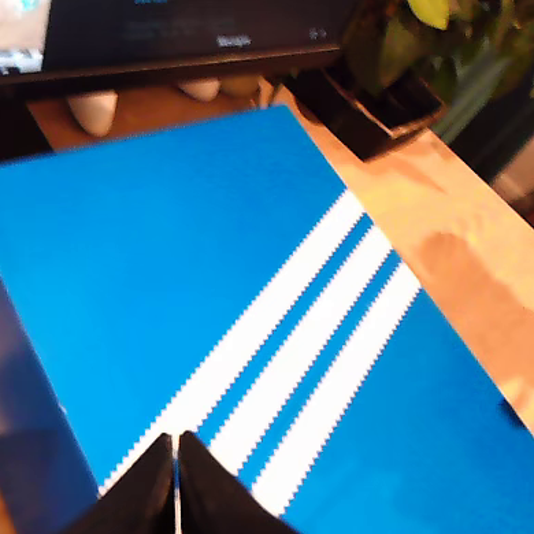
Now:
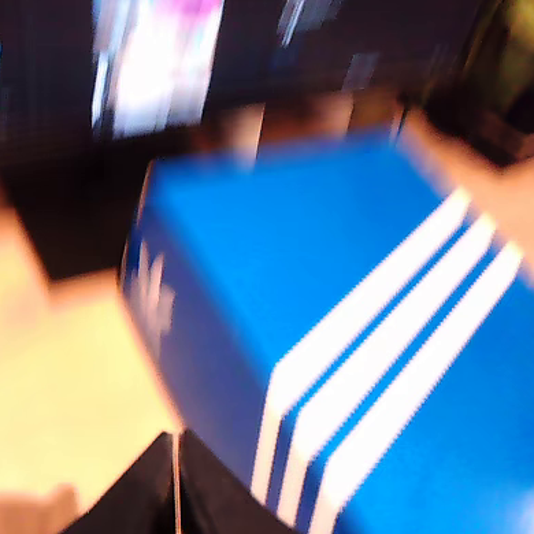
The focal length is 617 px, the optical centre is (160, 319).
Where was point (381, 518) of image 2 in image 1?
out of view
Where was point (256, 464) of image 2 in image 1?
out of view
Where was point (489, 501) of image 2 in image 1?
out of view
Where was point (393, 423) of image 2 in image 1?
out of view
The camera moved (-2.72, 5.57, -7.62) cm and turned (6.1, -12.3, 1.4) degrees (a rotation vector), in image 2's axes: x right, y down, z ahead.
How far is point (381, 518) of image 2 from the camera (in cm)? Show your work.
In image 1: out of view, so can't triangulate
Depth ~ 25.5 cm
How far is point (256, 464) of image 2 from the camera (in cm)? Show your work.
In image 1: out of view, so can't triangulate
Depth ~ 32.2 cm
